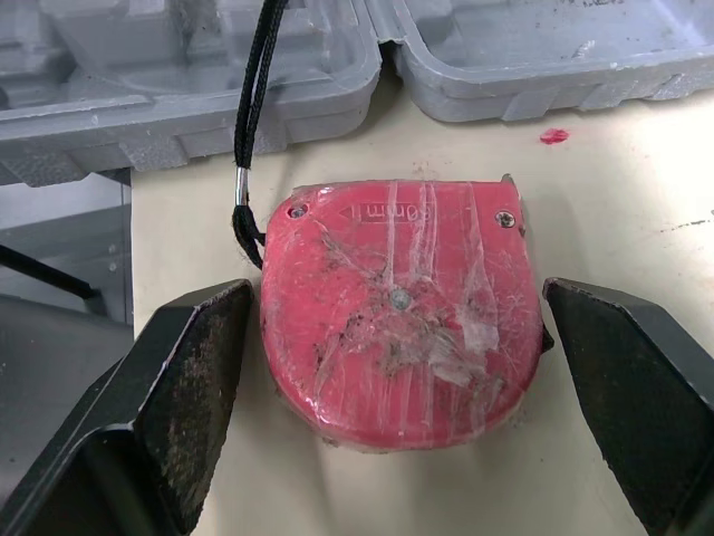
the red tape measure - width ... 2 inches
